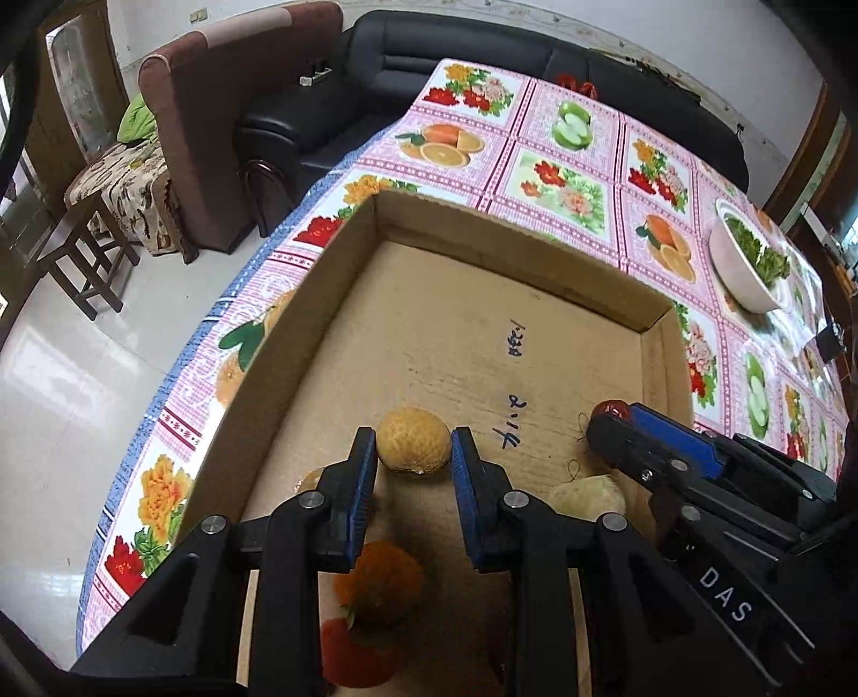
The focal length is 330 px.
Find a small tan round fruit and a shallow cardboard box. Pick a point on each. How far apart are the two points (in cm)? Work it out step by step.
Small tan round fruit: pixel (413, 441), depth ≈ 11.1 cm
Shallow cardboard box: pixel (483, 322), depth ≈ 18.1 cm
Offset in the image plane ≈ 6.1 cm
Depth offset = 18.1 - 11.1 = 7.0 cm
Distance = sqrt(offset in the image plane^2 + depth offset^2) = sqrt(6.1^2 + 7.0^2) = 9.3 cm
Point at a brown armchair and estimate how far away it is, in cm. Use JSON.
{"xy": [215, 108], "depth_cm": 71.3}
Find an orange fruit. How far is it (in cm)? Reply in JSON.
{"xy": [378, 582], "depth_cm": 9.3}
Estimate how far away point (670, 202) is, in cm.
26.8
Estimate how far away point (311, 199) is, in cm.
23.0
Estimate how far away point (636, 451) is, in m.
0.10
